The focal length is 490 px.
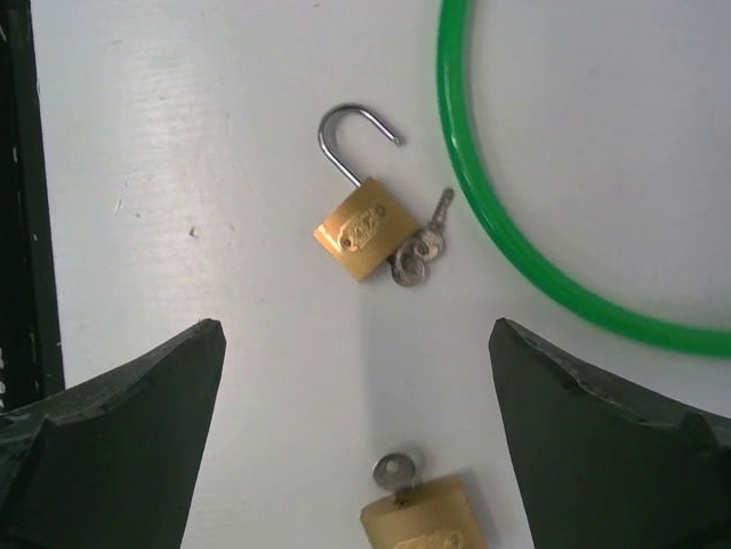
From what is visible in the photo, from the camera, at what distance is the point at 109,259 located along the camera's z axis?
0.759ft

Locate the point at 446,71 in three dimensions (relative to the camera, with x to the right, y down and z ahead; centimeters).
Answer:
(3.5, -8.8, 21.4)

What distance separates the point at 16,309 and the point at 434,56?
0.763 feet

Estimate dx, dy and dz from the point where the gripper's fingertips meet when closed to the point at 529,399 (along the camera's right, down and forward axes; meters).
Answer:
(0.041, 0.013, -0.032)

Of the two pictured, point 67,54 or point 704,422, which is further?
point 67,54

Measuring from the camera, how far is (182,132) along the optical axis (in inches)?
8.97

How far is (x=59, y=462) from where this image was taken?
0.222 ft

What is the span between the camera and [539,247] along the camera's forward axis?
22.2cm

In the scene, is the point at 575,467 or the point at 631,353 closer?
the point at 575,467

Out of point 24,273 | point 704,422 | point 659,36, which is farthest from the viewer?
point 24,273

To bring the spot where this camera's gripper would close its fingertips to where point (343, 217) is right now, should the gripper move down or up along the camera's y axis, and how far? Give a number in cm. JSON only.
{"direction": "up", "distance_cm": 4.1}

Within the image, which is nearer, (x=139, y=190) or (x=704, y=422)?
(x=704, y=422)

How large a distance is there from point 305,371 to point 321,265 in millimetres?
49

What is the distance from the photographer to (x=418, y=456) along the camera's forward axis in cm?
22.8

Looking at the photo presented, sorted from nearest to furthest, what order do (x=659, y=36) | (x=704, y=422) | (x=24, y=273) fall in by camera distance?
(x=704, y=422) → (x=659, y=36) → (x=24, y=273)

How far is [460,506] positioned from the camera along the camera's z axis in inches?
8.40

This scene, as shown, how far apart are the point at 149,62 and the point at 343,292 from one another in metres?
0.14

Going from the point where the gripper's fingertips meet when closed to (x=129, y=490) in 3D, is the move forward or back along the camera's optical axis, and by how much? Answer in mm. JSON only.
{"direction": "back", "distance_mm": 61}

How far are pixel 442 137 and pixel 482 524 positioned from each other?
0.18 metres

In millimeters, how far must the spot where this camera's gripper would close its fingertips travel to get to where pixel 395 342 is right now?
80

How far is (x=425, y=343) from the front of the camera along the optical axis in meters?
0.23

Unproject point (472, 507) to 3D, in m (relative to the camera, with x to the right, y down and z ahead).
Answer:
(0.049, 0.108, 0.227)

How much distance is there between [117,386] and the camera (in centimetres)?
9.3

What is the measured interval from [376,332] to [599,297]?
10.0 cm

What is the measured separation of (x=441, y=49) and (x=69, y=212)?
18.8 cm

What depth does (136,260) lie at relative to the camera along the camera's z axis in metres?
0.23

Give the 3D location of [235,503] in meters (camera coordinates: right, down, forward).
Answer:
(-0.062, 0.109, 0.232)
